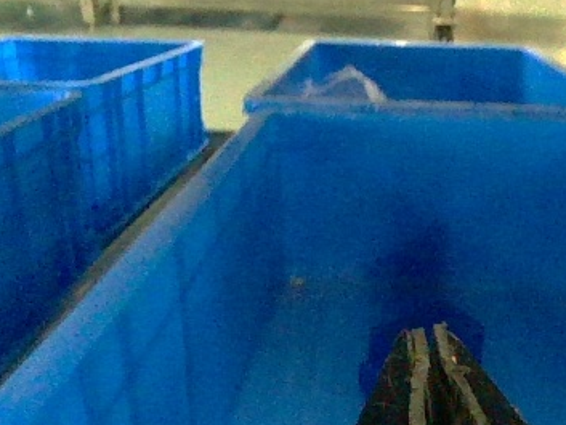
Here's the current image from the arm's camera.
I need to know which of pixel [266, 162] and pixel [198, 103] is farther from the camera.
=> It's pixel [198, 103].
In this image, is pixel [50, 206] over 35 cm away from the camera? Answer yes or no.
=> Yes.
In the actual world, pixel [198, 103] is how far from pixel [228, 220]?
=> Somewhere around 65.2 cm.
